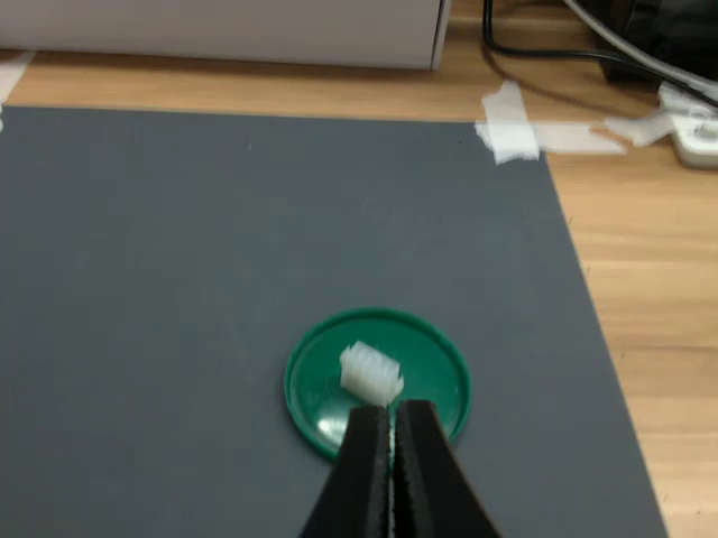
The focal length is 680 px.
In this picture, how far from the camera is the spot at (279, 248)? It's roughly 38.5 centimeters from the lens.
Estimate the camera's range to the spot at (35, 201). Looks like 40.5 centimeters.
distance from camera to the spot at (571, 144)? About 45.2 centimeters.
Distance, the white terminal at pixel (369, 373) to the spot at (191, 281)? approx 11.8 centimeters
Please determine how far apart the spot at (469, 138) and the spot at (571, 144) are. Best guess: 6.7 centimeters.
